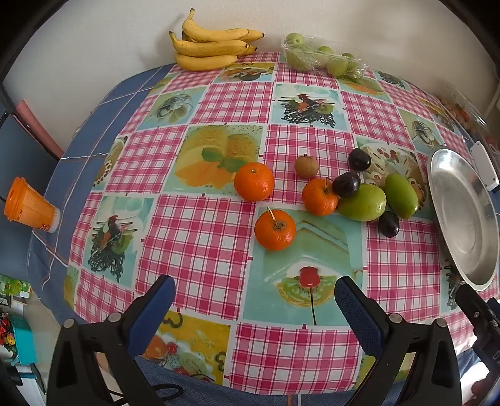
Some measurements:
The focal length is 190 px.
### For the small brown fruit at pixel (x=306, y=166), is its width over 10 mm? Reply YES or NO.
YES.

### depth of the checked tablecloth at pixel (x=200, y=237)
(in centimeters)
About 19.6 cm.

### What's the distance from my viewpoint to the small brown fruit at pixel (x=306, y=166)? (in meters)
About 0.194 m.

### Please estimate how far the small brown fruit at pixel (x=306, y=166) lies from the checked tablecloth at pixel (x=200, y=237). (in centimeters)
About 13.5 cm.

